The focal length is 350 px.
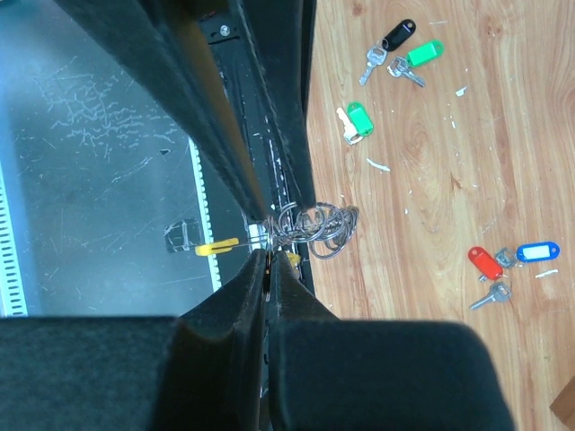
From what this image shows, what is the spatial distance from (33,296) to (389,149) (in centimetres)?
60.5

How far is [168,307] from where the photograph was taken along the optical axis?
528 millimetres

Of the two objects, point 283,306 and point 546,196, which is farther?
point 546,196

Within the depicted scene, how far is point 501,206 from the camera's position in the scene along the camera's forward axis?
1.446 ft

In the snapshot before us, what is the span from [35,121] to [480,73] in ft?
2.159

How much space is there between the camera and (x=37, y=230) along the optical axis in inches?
22.16

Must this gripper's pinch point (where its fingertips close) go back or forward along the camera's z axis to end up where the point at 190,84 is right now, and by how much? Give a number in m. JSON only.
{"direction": "back", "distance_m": 0.066}

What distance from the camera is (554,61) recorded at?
423 mm

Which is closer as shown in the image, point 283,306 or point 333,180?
point 283,306

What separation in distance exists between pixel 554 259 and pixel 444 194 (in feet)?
0.511

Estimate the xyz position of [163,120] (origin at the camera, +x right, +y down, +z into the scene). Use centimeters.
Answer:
(-17.8, -13.7, 51.5)

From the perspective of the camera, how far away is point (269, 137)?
0.490 metres

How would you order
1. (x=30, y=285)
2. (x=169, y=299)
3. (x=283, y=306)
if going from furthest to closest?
(x=30, y=285) → (x=169, y=299) → (x=283, y=306)

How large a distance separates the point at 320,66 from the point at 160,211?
31.0 centimetres

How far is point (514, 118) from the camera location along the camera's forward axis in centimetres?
43.4

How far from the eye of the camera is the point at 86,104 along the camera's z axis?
0.537m

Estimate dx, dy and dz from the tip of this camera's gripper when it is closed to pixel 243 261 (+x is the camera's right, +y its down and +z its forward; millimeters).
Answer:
(-54, 50, 354)

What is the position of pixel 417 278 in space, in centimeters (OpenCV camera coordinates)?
(17.6, 8.7, 46.3)

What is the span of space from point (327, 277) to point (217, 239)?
0.166 m

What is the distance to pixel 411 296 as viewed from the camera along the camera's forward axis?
466mm

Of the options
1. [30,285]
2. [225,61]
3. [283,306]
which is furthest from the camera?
[30,285]

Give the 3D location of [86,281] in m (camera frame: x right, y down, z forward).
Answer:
(-0.315, 0.108, 0.551)

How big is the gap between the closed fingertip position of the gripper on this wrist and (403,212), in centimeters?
35.5

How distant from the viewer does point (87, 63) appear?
534 millimetres

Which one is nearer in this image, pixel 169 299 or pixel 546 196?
pixel 546 196

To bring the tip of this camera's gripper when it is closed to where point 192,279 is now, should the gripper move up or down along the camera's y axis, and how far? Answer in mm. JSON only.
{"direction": "down", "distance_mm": 79}

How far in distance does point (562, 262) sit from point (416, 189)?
0.199 metres
